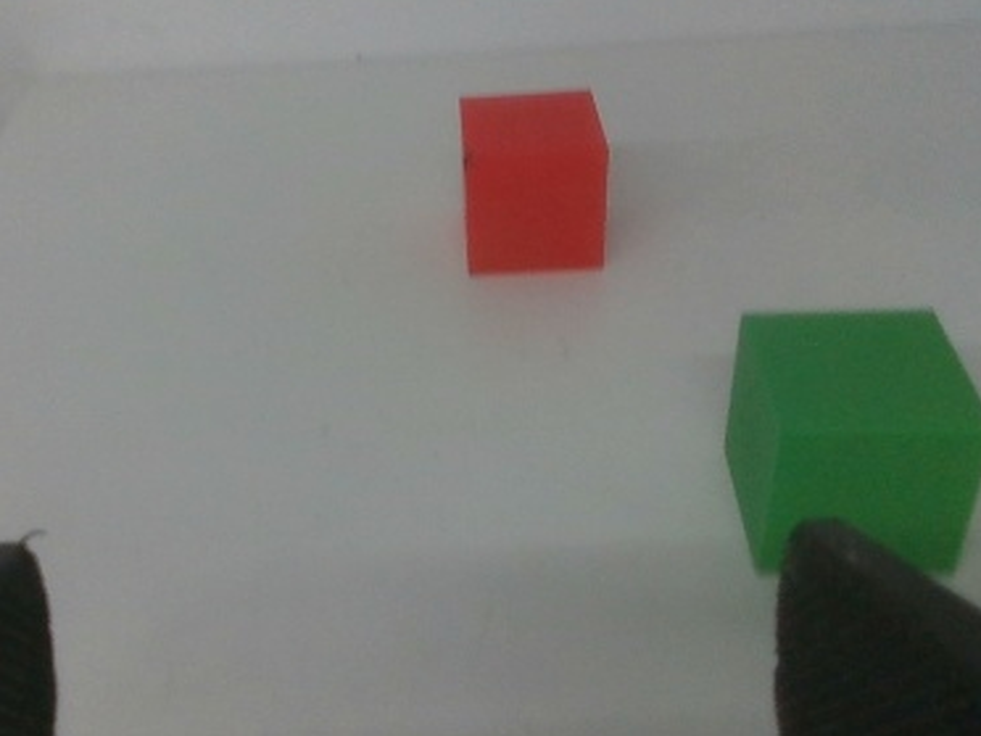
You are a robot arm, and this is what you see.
[request] How far from the camera would you say the green cube @ [861, 433] is?
[reply] Around 11.3 inches
[request] Would a 1 inch slot accommodate the red cube @ [534, 175] widthwise? Write 1 for yes and 0 for no.
[reply] 0
